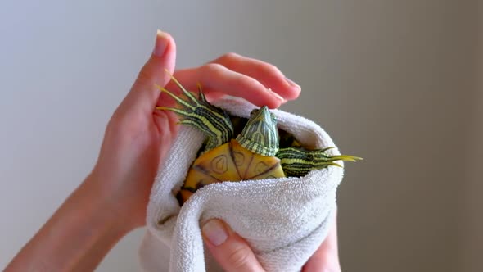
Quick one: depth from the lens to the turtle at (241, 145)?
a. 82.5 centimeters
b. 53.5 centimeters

b. 53.5 centimeters

